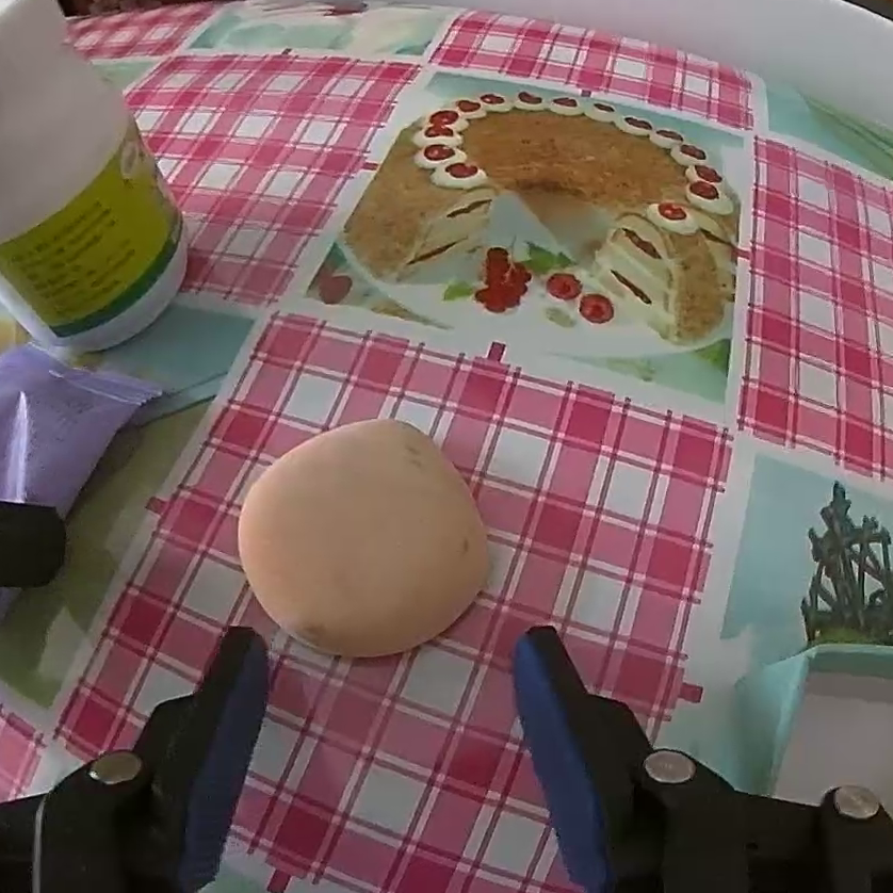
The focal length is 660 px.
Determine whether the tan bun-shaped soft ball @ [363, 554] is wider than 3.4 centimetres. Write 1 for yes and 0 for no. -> 1
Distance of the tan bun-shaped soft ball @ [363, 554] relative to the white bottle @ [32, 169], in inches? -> I'd say 4 inches.
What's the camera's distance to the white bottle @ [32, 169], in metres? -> I'd say 0.12 metres.
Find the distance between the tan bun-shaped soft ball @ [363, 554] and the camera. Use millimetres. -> The camera is 123 millimetres from the tan bun-shaped soft ball @ [363, 554].
